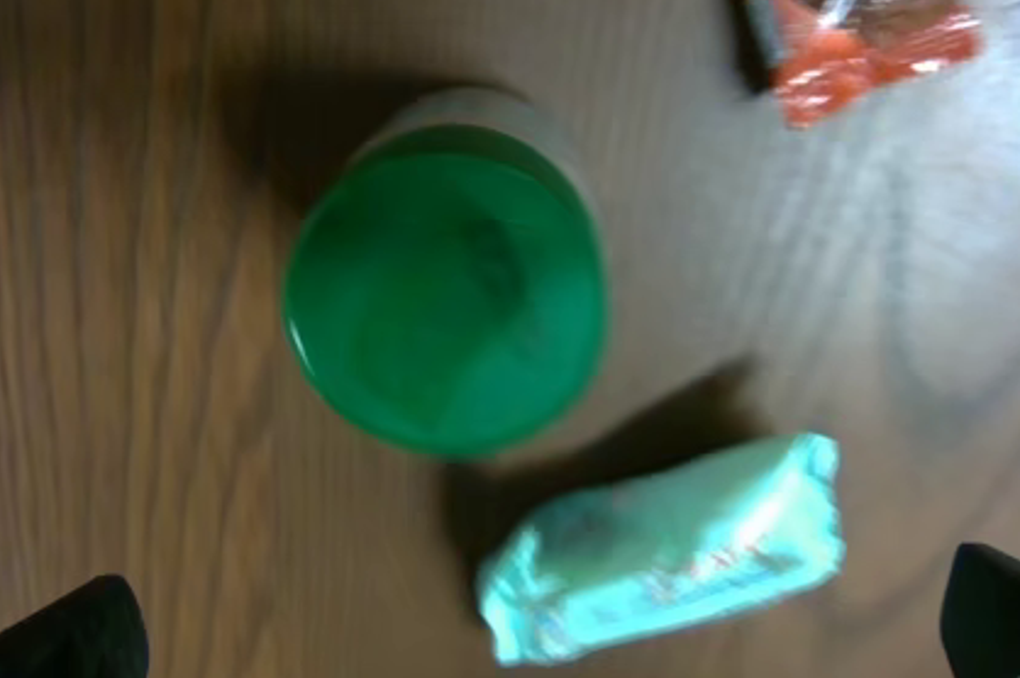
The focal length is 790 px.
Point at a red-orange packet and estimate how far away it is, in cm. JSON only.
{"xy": [862, 20], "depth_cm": 19.4}
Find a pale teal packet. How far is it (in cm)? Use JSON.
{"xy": [662, 552], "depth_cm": 23.3}
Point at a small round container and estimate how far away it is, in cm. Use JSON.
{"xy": [445, 276], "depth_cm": 15.2}
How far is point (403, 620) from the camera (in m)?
0.304
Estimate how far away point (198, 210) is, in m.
0.237
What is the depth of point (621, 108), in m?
0.222
